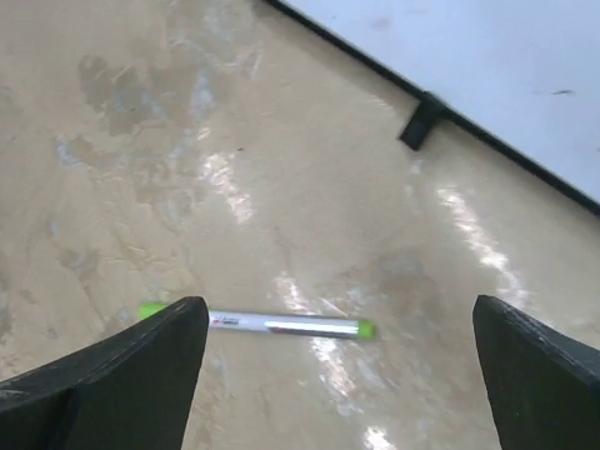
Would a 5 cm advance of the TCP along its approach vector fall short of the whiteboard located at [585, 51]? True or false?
True
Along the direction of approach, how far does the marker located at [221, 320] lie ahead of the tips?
Approx. 73 mm
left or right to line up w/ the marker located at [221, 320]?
Left
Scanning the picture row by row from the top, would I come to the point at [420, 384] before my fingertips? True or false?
False
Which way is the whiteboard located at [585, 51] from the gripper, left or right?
Right
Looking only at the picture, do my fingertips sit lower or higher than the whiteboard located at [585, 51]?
Lower
